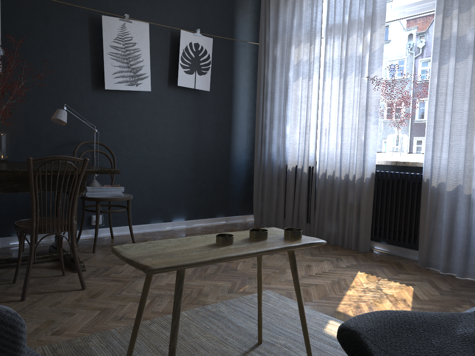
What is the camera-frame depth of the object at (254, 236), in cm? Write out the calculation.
Edges: (216, 239), (301, 231)
Physical span across the line of sight: about 32.8 cm
Span in pixels = sqrt((301 - 216)^2 + (239 - 231)^2) = 85 px
Focal length: about 410 px
Depth = focal length * physical span / span in pixels = 410 * 32.8 / 85 = 158.2 cm
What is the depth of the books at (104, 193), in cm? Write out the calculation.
Edges: (85, 193), (122, 193)
Physical span across the line of sight: about 32.4 cm
Span in pixels = 122 - 85 = 37 px
Depth = focal length * physical span / span in pixels = 410 * 32.4 / 37 = 359.0 cm
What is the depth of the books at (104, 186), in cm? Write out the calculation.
Edges: (86, 186), (124, 188)
Physical span across the line of sight: about 32.8 cm
Span in pixels = sqrt((124 - 86)^2 + (188 - 186)^2) = 38 px
Depth = focal length * physical span / span in pixels = 410 * 32.8 / 38 = 353.9 cm
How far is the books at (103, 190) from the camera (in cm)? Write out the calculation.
Edges: (87, 191), (124, 190)
Physical span across the line of sight: about 32.1 cm
Span in pixels = sqrt((124 - 87)^2 + (191 - 190)^2) = 37 px
Depth = focal length * physical span / span in pixels = 410 * 32.1 / 37 = 355.7 cm
